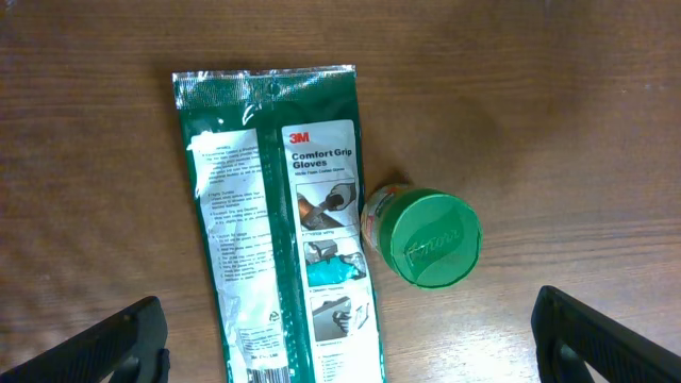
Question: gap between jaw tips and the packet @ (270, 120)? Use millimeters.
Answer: 205 millimeters.

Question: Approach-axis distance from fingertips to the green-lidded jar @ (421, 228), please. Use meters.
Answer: 0.121 meters.

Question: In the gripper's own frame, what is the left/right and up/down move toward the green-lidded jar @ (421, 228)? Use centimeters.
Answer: 5.3 centimeters right; 4.8 centimeters down.

